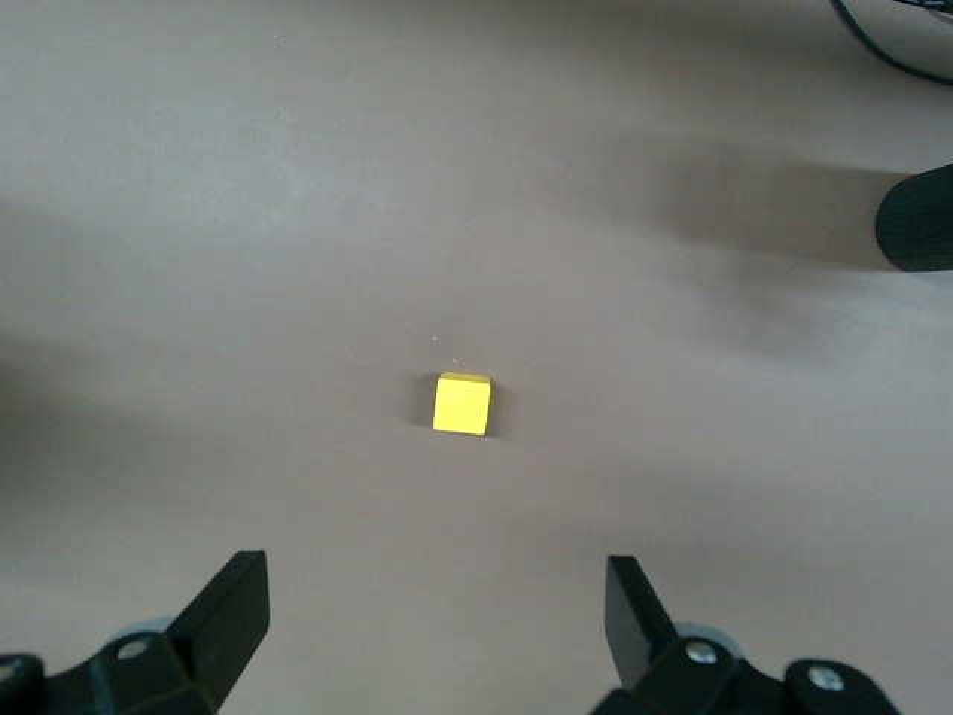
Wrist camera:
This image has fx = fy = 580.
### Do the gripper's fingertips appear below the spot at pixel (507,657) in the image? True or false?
False.

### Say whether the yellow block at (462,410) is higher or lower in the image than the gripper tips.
Higher.

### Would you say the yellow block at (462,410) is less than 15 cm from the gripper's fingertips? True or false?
False.

